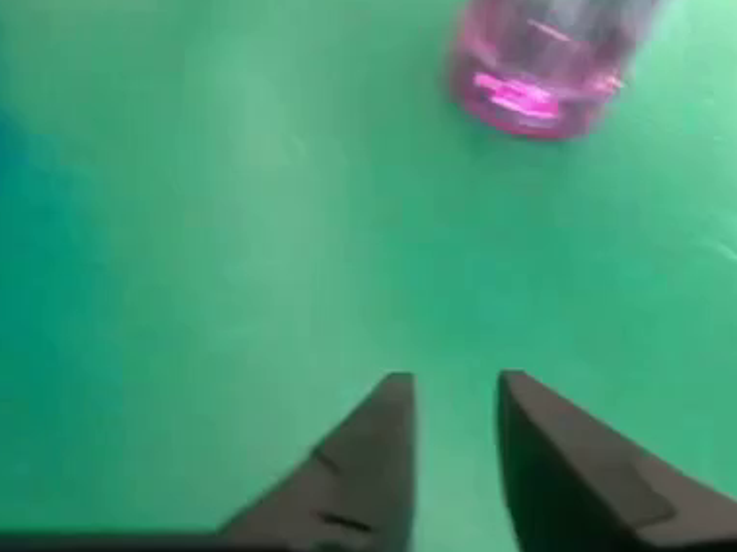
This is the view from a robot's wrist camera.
**Question:** what is distance of the pink vase at x=547, y=45 to the camera
I need it in cm.
**Answer:** Approximately 20 cm.

**Question:** Is the surface at x=362, y=436 nearer to the camera than the surface at x=51, y=282, or the other way round?
**Answer:** The surface at x=362, y=436 is the nearer one.

**Question:** The surface at x=181, y=146 is how far from the camera in cm?
**Answer:** Close to 23 cm.

